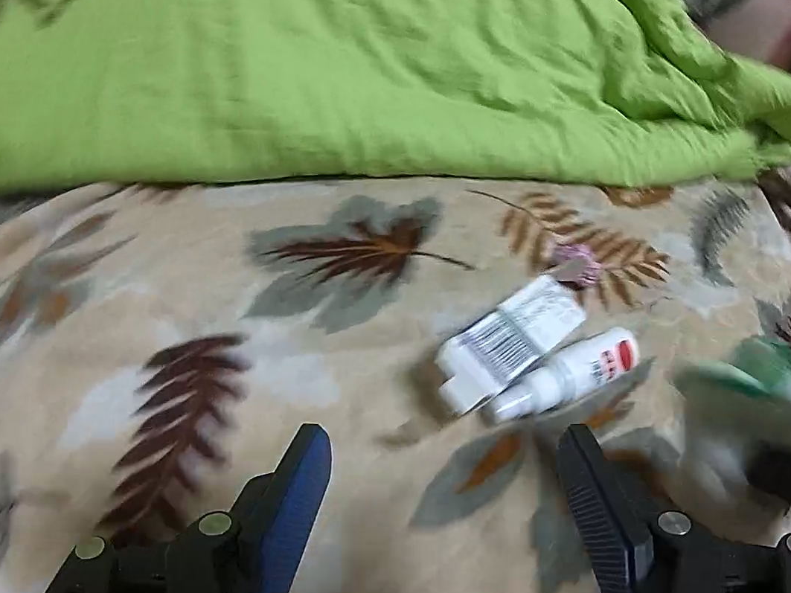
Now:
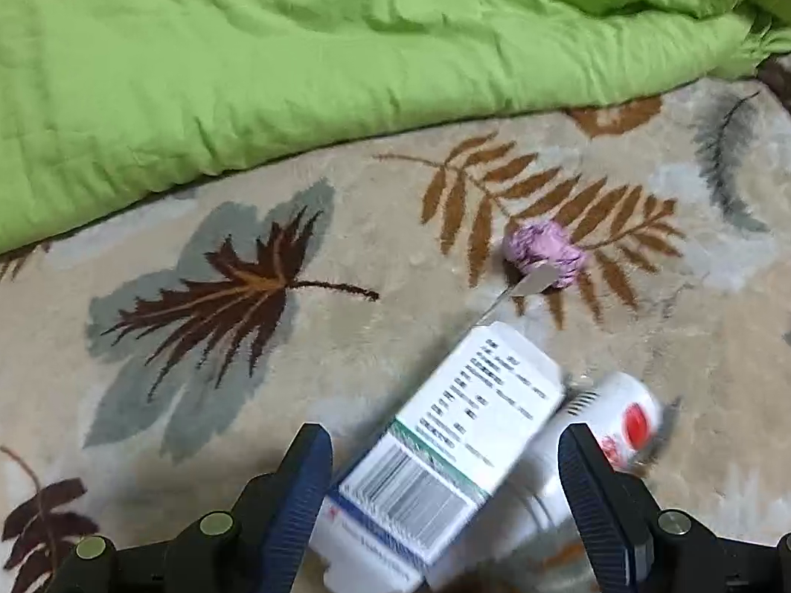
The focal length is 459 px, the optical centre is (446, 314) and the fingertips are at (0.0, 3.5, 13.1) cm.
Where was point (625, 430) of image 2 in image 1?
[619, 355]
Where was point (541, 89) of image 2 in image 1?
[586, 168]
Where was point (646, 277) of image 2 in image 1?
[639, 289]
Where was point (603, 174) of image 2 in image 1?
[620, 229]
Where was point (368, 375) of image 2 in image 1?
[467, 304]
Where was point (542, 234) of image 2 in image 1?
[578, 251]
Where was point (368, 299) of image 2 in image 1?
[465, 269]
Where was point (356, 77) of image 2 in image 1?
[464, 131]
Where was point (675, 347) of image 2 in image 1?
[653, 329]
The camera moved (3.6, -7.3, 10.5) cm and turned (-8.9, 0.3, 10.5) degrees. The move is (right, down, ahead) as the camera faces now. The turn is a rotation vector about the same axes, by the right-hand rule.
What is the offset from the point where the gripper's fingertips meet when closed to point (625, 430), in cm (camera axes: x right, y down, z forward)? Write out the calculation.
In image 1: (619, 355)
Lens distortion: large, but it mostly cancels out here
Corrected for the turn = (619, 355) rotated by (8.9, -0.3, -10.5) degrees = (615, 252)
Parallax in y = 252 - 430 = -178 px
Pixels from centre = 252 - 314 = -62 px
Depth = (focal length * move down - pixels from centre * move ahead) / parallax = (459 * (-7.3) - (-62) * 10.5) / (-178) = (-3350.7 - (-651)) / (-178) = -2699.7 / (-178) = 15.2 cm
Right of the camera ≈ 6.4 cm
Down from the camera ≈ 4.2 cm
Offset = (right, down, depth) - fingertips = (6.4, 4.2, 15.2) - (0.0, 3.5, 13.1) = (6.4, 0.7, 2.1) cm
Would closing now pinch that exact spot? no
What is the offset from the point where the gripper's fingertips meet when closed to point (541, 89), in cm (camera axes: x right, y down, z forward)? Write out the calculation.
In image 1: (586, 168)
Lens distortion: too large to triangulate
Estimated depth ≈ 29.0 cm
Right of the camera ≈ 6.6 cm
Down from the camera ≈ -15.8 cm
Offset = (right, down, depth) - fingertips = (6.6, -15.8, 29.0) - (0.0, 3.5, 13.1) = (6.6, -19.3, 15.9) cm
Would closing now pinch that exact spot? no
